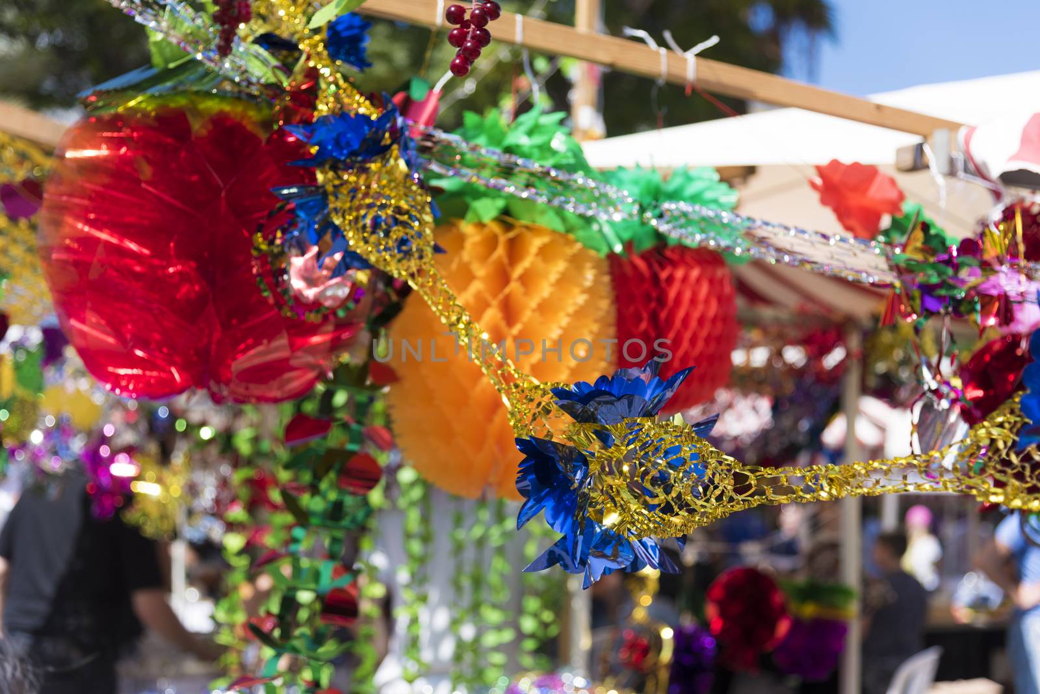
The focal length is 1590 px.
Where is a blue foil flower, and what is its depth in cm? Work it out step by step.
Position in the image: (573, 478)
Opposite edges: (567, 569), (625, 370)
Size in pixels = √((625 - 567)² + (569 - 370)²) = 207 px
Real size ≈ 15.9 cm
Distance from the camera = focal length × real size / size in pixels = 1590 × 15.9 / 207 = 122.1 cm
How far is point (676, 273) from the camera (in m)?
1.658
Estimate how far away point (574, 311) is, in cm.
153.1
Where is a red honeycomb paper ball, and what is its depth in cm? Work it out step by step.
Position in the image: (177, 253)
Opposite edges: (117, 114), (239, 400)
Size in pixels = √((239 - 117)² + (400 - 114)²) = 311 px
Real size ≈ 27.7 cm
Distance from the camera = focal length × real size / size in pixels = 1590 × 27.7 / 311 = 141.6 cm
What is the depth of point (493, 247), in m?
1.549
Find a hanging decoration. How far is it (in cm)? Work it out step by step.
Position in the image: (512, 312)
Opposite edges: (446, 489), (559, 115)
Size in pixels = √((559 - 446)² + (489 - 115)²) = 391 px
Real size ≈ 37.8 cm
Distance from the camera = focal length × real size / size in pixels = 1590 × 37.8 / 391 = 153.7 cm
